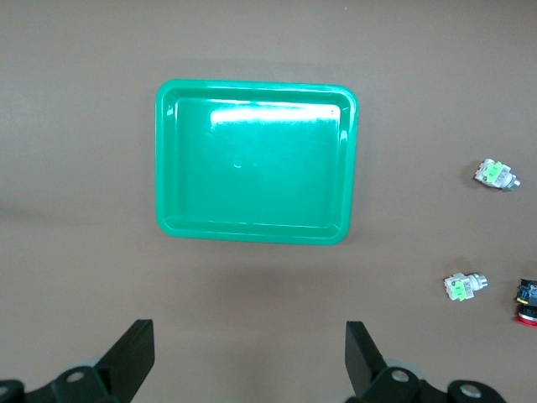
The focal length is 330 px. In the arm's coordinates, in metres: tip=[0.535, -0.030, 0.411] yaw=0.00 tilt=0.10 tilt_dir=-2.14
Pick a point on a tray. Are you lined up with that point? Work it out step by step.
Tray: at (254, 159)
Going straight down, the gripper lands at: (277, 200)
Gap right in the picture ≈ -0.038 m
Gap up in the picture ≈ 0.072 m
Picture right, in the arm's axes = (cos(yaw), sin(yaw)) = (cos(0.00), sin(0.00)) = (1.000, 0.000)
Picture up, in the arm's axes = (-sin(yaw), cos(yaw)) = (0.000, 1.000)
Move = gap right × picture right + gap up × picture up = -0.038 × (1.000, 0.000) + 0.072 × (0.000, 1.000) = (-0.038, 0.072) m
Goal = tip + move = (0.535, -0.030) + (-0.038, 0.072) = (0.497, 0.042) m
Distance to move = √((-0.038)² + 0.072²) = 0.081 m
Lined up (within 0.02 m)? 0.081 ≥ 0.02, so no
